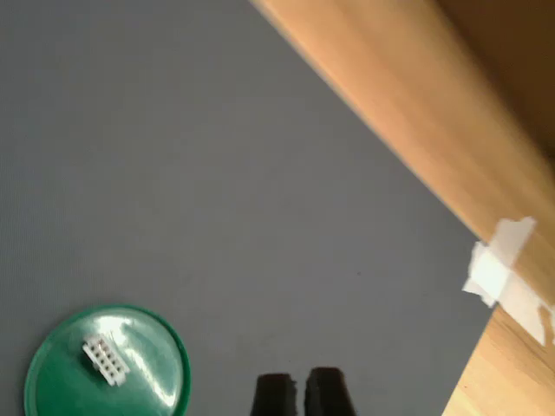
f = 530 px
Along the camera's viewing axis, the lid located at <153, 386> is 30.3 cm out.
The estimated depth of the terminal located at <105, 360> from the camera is 29.5 cm.
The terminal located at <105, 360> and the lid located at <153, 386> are 3.1 cm apart.
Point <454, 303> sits 40.5 cm from the camera.
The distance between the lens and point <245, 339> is 33.4 cm.
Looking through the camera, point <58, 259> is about 29.9 cm away.
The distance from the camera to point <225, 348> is 32.8 cm.
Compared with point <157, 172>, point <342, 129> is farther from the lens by 6.4 cm.
